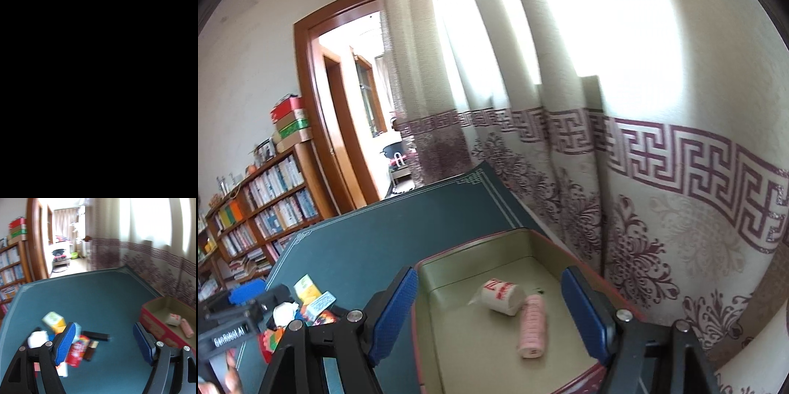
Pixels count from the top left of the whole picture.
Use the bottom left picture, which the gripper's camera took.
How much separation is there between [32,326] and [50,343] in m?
0.302

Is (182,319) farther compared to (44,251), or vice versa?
(44,251)

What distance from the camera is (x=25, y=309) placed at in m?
0.357

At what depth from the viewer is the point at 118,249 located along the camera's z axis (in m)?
0.643

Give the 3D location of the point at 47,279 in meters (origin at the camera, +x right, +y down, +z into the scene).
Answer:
(-0.321, -0.105, 0.573)

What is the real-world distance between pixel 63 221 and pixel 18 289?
470.2 cm

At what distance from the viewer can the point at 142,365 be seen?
0.187m

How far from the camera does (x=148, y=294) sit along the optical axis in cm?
43.4

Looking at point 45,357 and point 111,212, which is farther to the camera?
point 111,212

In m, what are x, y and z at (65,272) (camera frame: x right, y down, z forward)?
(-0.978, -0.705, 2.818)

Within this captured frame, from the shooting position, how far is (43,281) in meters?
0.556

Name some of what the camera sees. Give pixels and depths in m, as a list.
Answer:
- red snack packet [78, 351]: 0.211 m
- teal table mat [97, 294]: 0.438 m
- black bar [96, 335]: 0.259 m
- brown bar [90, 349]: 0.223 m
- doorway [66, 237]: 4.045 m
- red tin [153, 328]: 0.237 m

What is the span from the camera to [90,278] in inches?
22.19

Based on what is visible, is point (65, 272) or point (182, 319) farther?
point (65, 272)

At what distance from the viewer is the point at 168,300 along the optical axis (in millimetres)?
333

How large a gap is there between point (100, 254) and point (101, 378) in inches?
25.80

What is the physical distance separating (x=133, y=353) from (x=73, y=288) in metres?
0.387

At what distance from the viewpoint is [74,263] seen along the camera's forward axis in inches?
135.98
